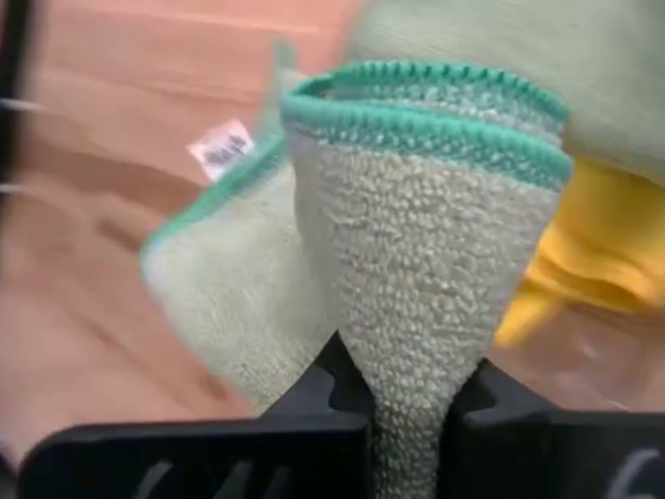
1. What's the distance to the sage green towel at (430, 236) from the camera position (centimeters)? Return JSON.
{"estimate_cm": 7.1}
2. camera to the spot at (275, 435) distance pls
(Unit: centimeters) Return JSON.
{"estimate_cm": 3.5}
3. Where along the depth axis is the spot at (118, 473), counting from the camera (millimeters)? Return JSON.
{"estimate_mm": 37}
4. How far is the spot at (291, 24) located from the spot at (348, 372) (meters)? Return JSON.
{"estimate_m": 0.334}
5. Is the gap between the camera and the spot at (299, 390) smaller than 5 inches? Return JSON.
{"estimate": true}
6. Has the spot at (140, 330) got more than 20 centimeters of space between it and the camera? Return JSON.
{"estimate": true}
